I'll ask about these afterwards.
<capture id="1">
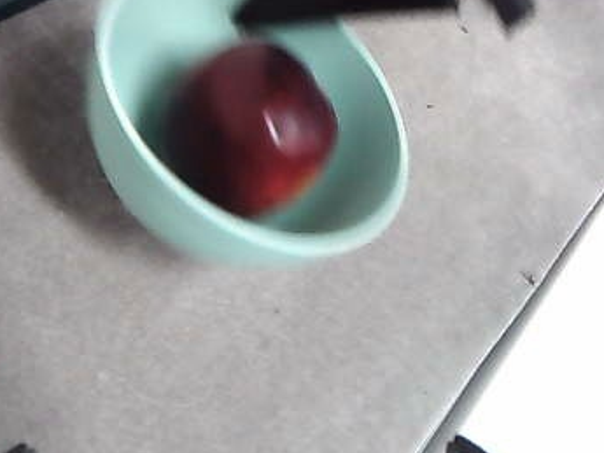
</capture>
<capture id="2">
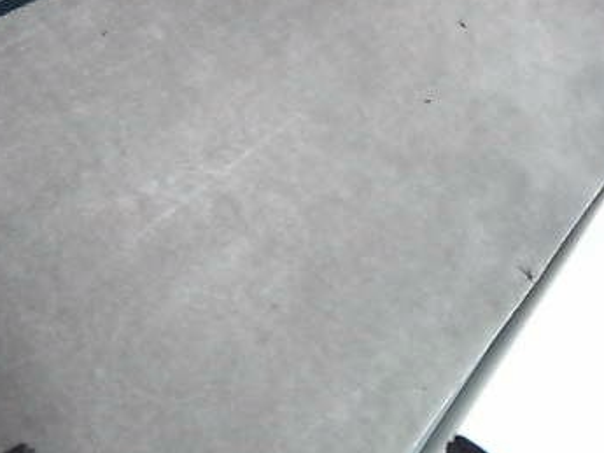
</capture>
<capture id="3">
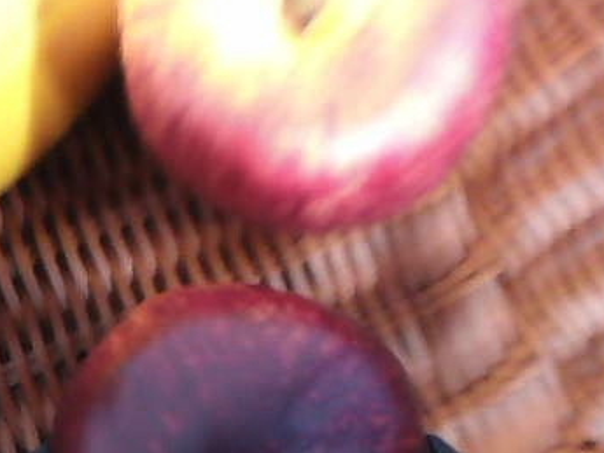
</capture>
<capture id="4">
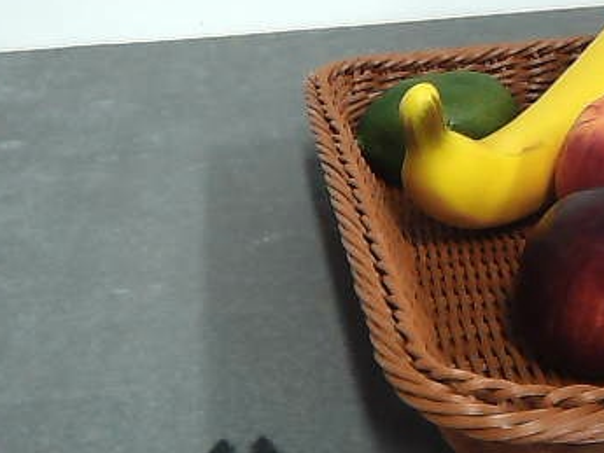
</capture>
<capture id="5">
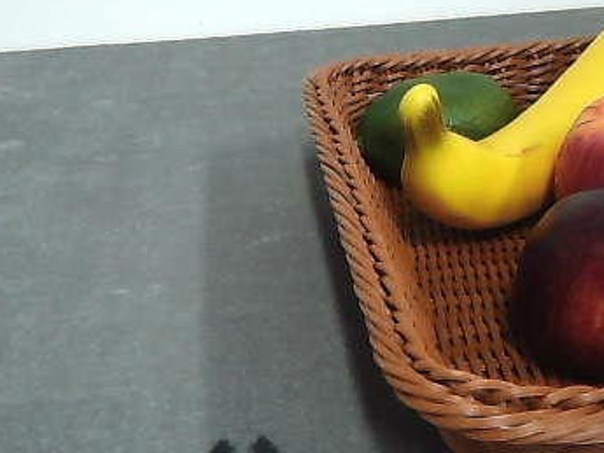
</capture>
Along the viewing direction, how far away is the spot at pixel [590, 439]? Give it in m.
approximately 0.21m
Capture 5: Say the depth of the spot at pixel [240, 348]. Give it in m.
approximately 0.33m
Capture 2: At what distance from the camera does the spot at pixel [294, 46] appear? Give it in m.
approximately 0.41m
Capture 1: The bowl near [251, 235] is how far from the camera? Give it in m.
approximately 0.27m
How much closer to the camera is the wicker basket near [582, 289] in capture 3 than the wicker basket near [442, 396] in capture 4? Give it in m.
0.05m
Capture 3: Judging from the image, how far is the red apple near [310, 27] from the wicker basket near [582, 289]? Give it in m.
approximately 0.08m
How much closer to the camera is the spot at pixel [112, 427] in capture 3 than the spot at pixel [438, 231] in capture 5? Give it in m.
0.29m
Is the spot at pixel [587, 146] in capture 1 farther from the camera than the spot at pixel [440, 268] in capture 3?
yep
